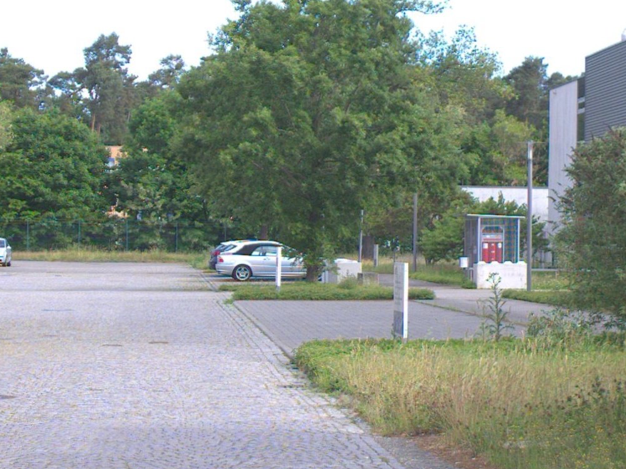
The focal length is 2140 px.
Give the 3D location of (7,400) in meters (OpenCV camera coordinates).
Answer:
(-2.84, 1.54, 19.86)

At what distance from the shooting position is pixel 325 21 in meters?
67.5

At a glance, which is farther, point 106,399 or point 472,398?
point 106,399

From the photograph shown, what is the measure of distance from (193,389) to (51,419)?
14.7 ft

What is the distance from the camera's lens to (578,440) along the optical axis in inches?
515

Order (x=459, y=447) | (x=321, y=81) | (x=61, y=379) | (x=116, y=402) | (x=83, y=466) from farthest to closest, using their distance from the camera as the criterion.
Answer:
(x=321, y=81)
(x=61, y=379)
(x=116, y=402)
(x=459, y=447)
(x=83, y=466)

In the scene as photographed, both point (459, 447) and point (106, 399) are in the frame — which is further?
point (106, 399)

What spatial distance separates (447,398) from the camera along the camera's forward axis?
57.0 feet

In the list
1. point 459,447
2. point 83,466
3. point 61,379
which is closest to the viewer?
point 83,466

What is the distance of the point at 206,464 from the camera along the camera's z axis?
46.4ft

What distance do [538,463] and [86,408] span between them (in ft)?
20.5

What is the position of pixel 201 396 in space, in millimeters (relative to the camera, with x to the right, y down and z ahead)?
(-1071, 1555, 20694)

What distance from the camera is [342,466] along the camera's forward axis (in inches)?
554

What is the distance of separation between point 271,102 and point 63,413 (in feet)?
165

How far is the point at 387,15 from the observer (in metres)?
65.5

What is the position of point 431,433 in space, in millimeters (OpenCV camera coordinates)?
(919, 1529, 16649)

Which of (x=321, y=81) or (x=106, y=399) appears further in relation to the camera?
(x=321, y=81)

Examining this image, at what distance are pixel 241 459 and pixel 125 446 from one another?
1.15 meters

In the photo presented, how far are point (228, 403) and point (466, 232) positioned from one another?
60.3 m

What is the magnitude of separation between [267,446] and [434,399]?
2.45 metres

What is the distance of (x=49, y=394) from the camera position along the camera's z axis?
20776 millimetres

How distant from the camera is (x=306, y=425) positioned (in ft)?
56.4

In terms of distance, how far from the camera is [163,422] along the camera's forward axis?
1726cm
